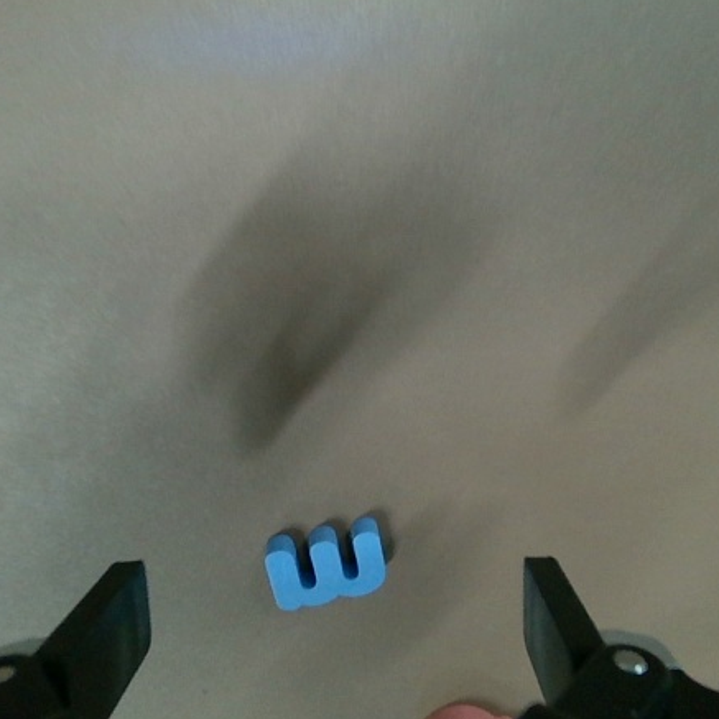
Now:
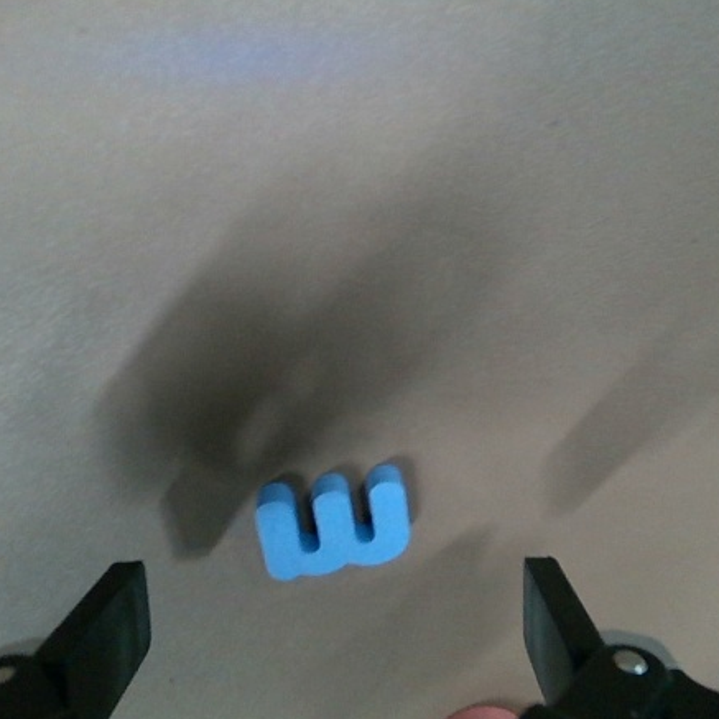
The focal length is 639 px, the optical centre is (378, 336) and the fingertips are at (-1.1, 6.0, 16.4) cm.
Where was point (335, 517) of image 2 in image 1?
[327, 560]
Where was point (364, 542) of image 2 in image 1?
[351, 578]
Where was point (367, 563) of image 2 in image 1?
[354, 594]
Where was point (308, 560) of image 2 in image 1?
[308, 594]
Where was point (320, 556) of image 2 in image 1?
[316, 591]
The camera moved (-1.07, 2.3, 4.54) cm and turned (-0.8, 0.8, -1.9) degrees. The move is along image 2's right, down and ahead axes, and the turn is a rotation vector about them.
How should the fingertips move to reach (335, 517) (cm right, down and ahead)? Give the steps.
In image 1: (327, 560)
Lens distortion: small
Corrected for the turn = (327, 560) rotated by (0.8, -0.8, 1.9) degrees = (311, 548)
Disparity in y = 548 - 517 = 31 px
Pixels from centre = 548 - 336 = 212 px
Depth = (focal length * move down - pixels from centre * move ahead) / disparity = (639 * 2.3 - 212 * 4.54) / 31 = (1469.7 - 962.48) / 31 = 507.22 / 31 = 16.4 cm
Right of the camera = (x - centre x) * depth / focal length = (335 - 378) * 16.4 / 639 = -1.1 cm
Down from the camera = (y - centre y) * depth / focal length = (517 - 336) * 16.4 / 639 = 4.6 cm
Offset = (right, down, depth) - fingertips = (-1.1, 4.6, 16.4) - (-1.1, 6.0, 16.4) = (0.0, -1.4, 0.0) cm
Between the fingers? maybe
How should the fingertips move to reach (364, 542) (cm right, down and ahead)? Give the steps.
In image 1: (351, 578)
Lens distortion: small
Corrected for the turn = (351, 578) rotated by (0.8, -0.8, 1.9) degrees = (334, 567)
Disparity in x = 334 - 364 = -30 px
Pixels from centre = 334 - 378 = -44 px
Depth = (focal length * move right - pixels from centre * move ahead) / disparity = (639 * (-1.07) - (-44) * 4.54) / (-30) = (-683.73 - (-199.76)) / (-30) = -483.97 / (-30) = 16.1 cm
Right of the camera = (x - centre x) * depth / focal length = (364 - 378) * 16.1 / 639 = -0.4 cm
Down from the camera = (y - centre y) * depth / focal length = (542 - 336) * 16.1 / 639 = 5.2 cm
Offset = (right, down, depth) - fingertips = (-0.4, 5.2, 16.1) - (-1.1, 6.0, 16.4) = (0.7, -0.8, -0.3) cm
Between the fingers? yes
